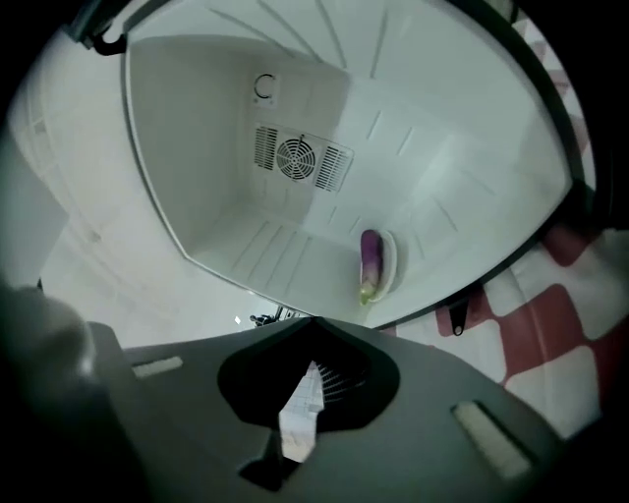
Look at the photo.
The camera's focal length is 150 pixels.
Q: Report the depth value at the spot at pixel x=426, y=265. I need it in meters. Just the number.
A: 0.190
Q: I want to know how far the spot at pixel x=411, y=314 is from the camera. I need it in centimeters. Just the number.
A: 20.1
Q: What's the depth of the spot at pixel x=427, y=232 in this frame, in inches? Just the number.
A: 8.1
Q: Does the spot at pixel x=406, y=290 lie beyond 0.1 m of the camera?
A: Yes
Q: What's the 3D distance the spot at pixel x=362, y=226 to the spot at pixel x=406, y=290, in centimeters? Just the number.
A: 19.1
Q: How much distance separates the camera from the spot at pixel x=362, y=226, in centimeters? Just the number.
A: 35.8
